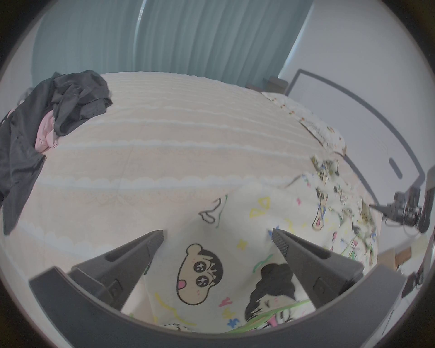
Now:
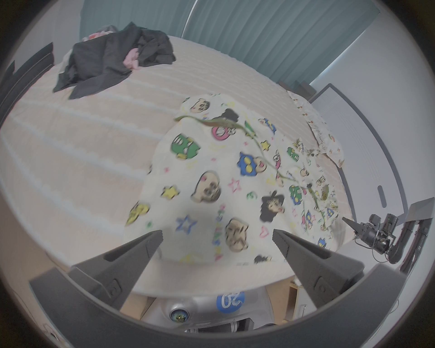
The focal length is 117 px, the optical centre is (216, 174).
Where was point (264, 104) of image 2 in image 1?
[254, 123]
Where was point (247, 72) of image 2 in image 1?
[213, 86]
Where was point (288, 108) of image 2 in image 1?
[275, 113]
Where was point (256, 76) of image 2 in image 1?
[224, 87]
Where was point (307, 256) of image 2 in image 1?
on the gripper
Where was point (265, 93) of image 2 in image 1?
[245, 106]
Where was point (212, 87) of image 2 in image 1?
[170, 131]
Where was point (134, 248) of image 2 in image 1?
on the gripper
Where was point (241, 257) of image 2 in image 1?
out of view
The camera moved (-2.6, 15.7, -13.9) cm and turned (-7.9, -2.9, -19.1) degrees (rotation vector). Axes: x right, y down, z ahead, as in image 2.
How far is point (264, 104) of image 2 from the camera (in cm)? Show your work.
In image 1: (254, 123)
Lens distortion: too large to triangulate
Estimated depth ≈ 44.8 cm
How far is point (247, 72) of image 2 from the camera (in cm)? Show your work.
In image 1: (213, 86)
Lens distortion: too large to triangulate
Estimated depth ≈ 65.6 cm
